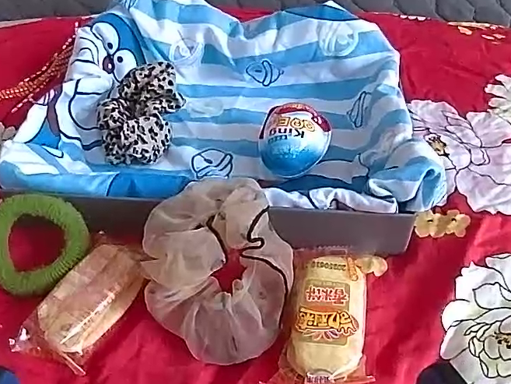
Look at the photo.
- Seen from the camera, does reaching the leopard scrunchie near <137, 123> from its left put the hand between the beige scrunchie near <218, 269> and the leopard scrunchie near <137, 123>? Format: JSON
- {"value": "no"}
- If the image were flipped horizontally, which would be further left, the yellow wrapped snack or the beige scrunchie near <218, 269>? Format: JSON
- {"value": "the yellow wrapped snack"}
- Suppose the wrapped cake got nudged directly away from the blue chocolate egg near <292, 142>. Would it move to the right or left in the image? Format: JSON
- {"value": "left"}
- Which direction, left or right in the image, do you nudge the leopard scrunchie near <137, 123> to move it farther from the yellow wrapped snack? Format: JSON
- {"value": "left"}
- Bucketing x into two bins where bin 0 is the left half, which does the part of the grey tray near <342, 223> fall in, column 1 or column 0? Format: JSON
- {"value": "column 1"}
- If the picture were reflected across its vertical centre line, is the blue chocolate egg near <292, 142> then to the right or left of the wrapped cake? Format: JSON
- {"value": "left"}
